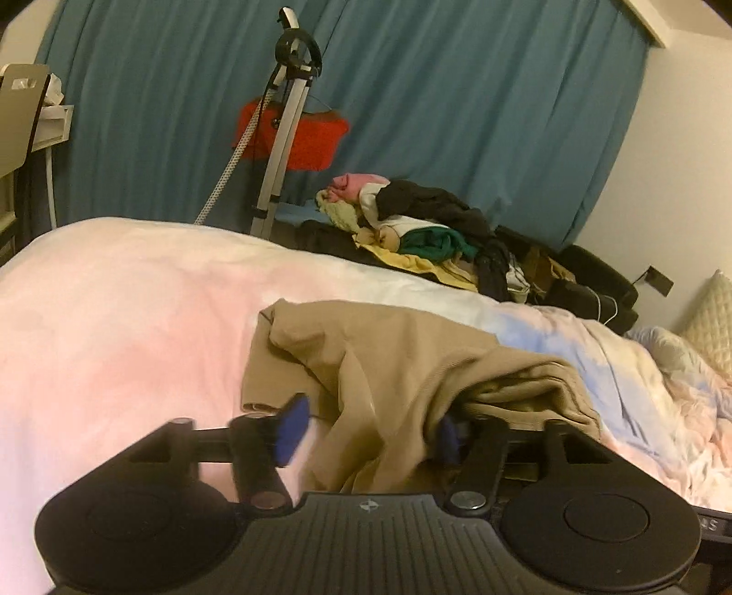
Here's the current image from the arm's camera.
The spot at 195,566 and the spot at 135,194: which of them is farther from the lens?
The spot at 135,194

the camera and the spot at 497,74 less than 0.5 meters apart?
No

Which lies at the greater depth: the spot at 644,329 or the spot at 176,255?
The spot at 644,329

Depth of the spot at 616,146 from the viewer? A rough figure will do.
Around 1.43 meters

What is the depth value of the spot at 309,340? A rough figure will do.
Around 0.26 meters

